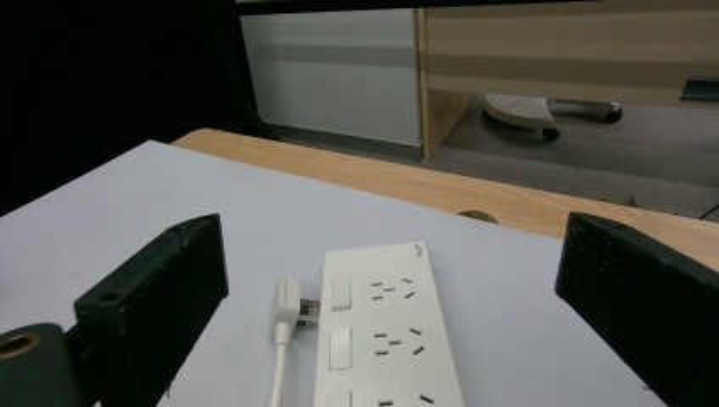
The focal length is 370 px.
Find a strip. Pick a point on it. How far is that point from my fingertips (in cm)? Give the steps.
Where the fingertips would meet: at (387, 224), depth ≈ 11.2 cm
Strip: at (385, 331), depth ≈ 24.5 cm
Forward = object depth - fingertip depth = 24.5 - 11.2 = 13.3 cm
Right of the fingertips ≈ 0.9 cm
Down from the fingertips ≈ 7.9 cm
Total distance = √(forward² + right² + down²) = √(13.3² + 0.9² + 7.9²) = 15.5 cm
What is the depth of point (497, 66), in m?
1.324
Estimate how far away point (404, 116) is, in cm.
158.4
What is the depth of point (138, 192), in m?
0.492
